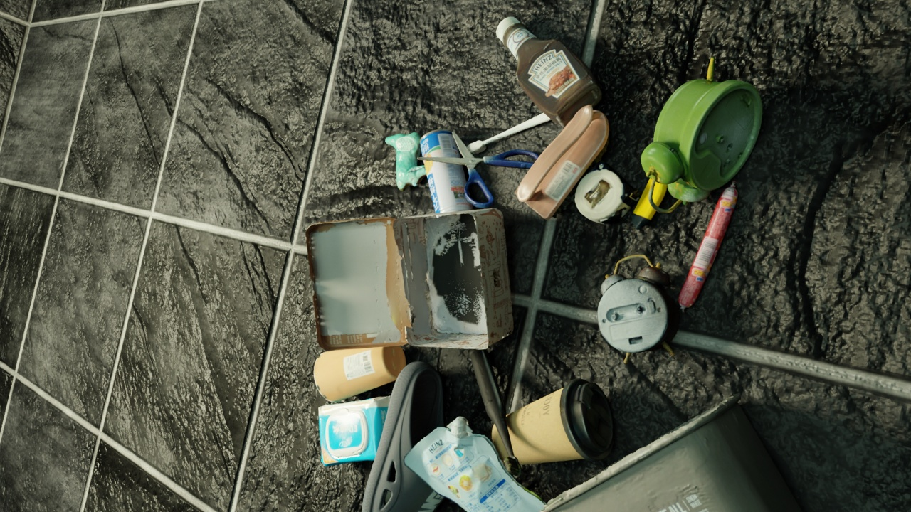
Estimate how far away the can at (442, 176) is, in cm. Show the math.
Edge pixels: (435, 130), (453, 212)
Actual size ≈ 12.1 cm
Size in pixels = sqrt((453 - 435)^2 + (212 - 130)^2) = 84 px
Focal length ≈ 650 px
Depth = focal length * actual size / size in pixels = 650 * 12.1 / 84 = 93.6 cm
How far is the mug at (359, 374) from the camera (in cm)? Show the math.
Edge pixels: (313, 378), (406, 365)
Actual size ≈ 13.8 cm
Size in pixels = sqrt((406 - 313)^2 + (378 - 365)^2) = 94 px
Depth = focal length * actual size / size in pixels = 650 * 13.8 / 94 = 95.4 cm
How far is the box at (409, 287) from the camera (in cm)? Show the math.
Edge pixels: (311, 278), (510, 280)
Actual size ≈ 26.6 cm
Size in pixels = sqrt((510 - 311)^2 + (280 - 278)^2) = 199 px
Depth = focal length * actual size / size in pixels = 650 * 26.6 / 199 = 86.9 cm
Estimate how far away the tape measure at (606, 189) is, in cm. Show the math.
Edge pixels: (581, 179), (624, 215)
Actual size ≈ 6.9 cm
Size in pixels = sqrt((624 - 581)^2 + (215 - 179)^2) = 56 px
Depth = focal length * actual size / size in pixels = 650 * 6.9 / 56 = 80.1 cm
